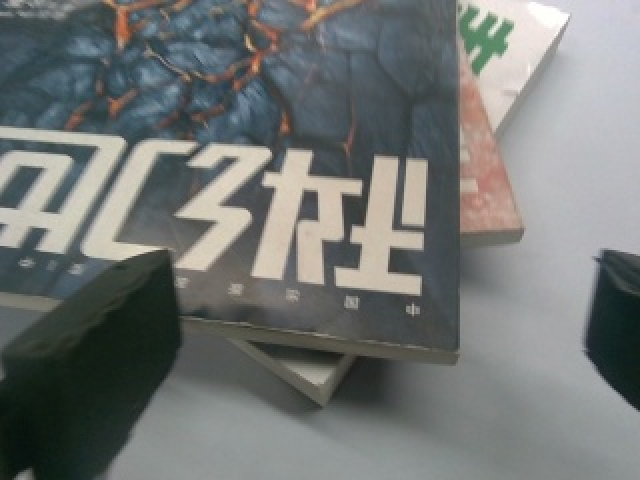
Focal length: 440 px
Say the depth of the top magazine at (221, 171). 10.8 centimeters
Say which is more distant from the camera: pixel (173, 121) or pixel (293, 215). pixel (173, 121)
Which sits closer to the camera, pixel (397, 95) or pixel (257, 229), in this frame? pixel (257, 229)
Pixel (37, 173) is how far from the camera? 11.4 centimeters
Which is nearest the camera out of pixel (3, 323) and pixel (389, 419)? pixel (389, 419)
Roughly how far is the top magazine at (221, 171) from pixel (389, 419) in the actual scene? 7.6 centimeters
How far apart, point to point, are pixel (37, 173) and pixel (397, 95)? 9.9 centimeters
